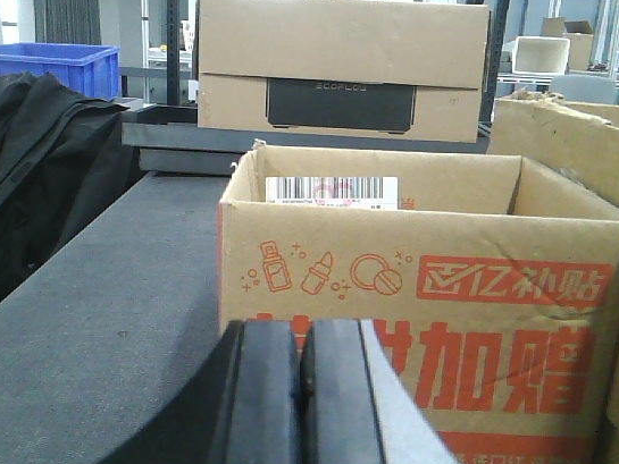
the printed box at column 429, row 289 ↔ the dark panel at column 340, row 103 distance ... 0.673 metres.
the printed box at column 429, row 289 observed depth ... 0.275 metres.
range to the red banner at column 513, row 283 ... 0.274 metres.
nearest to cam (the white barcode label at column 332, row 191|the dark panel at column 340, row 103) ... The white barcode label.
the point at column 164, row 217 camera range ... 0.714 metres.
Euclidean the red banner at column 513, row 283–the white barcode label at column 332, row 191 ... 0.173 metres.
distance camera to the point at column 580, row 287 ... 0.276 metres.
